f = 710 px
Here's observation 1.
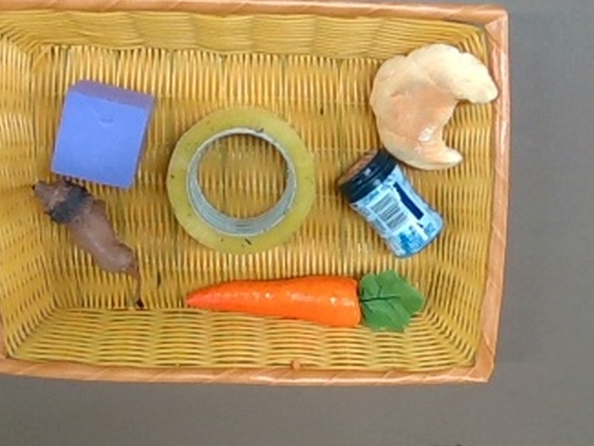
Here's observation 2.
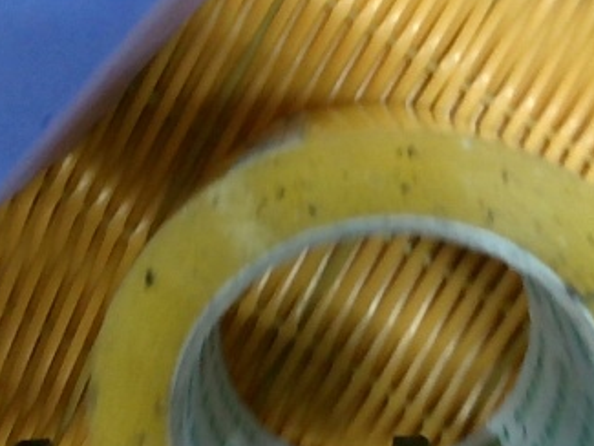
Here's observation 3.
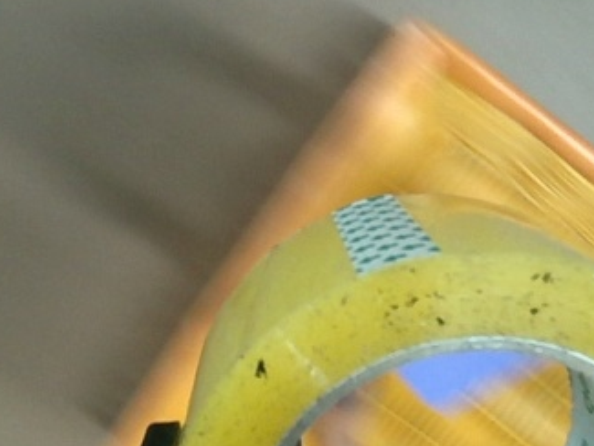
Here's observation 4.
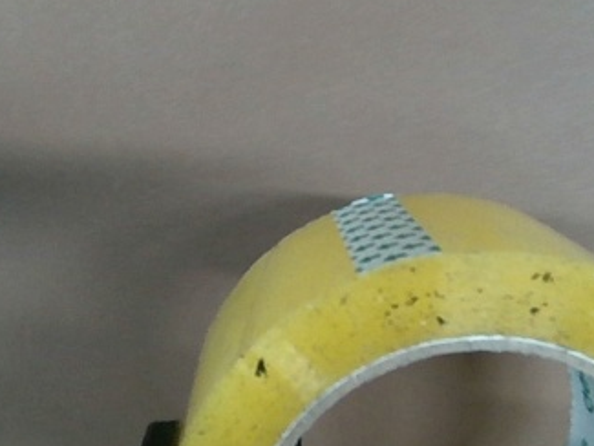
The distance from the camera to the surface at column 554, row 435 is twenty-one centimetres.
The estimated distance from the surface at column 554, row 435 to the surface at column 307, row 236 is eleven centimetres.
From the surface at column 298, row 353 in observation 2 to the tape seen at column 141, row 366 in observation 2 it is six centimetres.
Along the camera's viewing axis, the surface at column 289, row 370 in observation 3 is twelve centimetres out.
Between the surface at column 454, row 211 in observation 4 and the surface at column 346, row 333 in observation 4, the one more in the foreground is the surface at column 346, row 333 in observation 4.
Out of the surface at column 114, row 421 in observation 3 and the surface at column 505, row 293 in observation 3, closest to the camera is the surface at column 505, row 293 in observation 3.
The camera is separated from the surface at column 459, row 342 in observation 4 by twelve centimetres.
